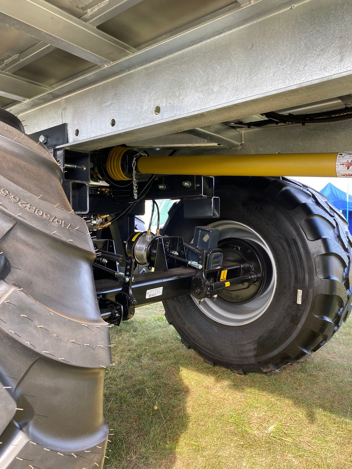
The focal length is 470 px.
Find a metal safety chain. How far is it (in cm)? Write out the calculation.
Position in the image: (135, 174)
Opposite edges: (134, 199), (138, 153)
Size in pixels = √((138 - 134)² + (199 - 153)²) = 46 px
Physical size ≈ 28.7 cm
Distance = focal length × physical size / size in pixels = 470 × 28.7 / 46 = 293.2 cm
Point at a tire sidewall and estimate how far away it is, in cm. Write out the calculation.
Position in the image: (282, 299)
Opposite edges: (237, 362), (266, 192)
Size in pixels = √((266 - 237)² + (362 - 192)²) = 172 px
Physical size ≈ 109.6 cm
Distance = focal length × physical size / size in pixels = 470 × 109.6 / 172 = 299.5 cm
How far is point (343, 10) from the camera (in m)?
1.515
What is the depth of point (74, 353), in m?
1.543
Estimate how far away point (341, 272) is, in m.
2.816
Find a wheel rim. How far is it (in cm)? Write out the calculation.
Position in the image: (262, 292)
Opposite edges: (237, 325), (248, 226)
Size in pixels = √((248 - 237)² + (325 - 226)²) = 100 px
Physical size ≈ 68.9 cm
Distance = focal length × physical size / size in pixels = 470 × 68.9 / 100 = 323.8 cm
